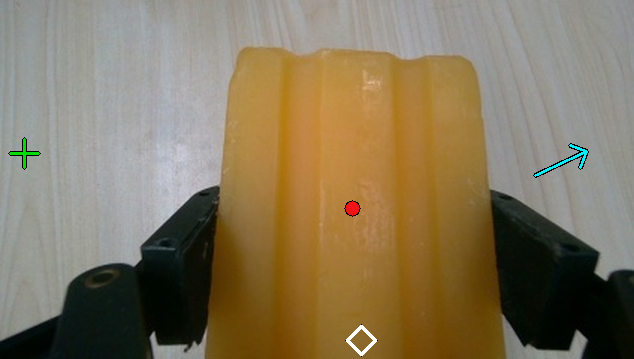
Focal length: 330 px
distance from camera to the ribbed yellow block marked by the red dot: 8 cm.
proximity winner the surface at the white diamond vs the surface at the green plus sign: The surface at the white diamond.
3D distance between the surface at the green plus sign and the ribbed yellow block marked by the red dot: 21 cm.
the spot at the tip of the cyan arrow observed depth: 19 cm.
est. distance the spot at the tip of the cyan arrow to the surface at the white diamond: 20 cm.
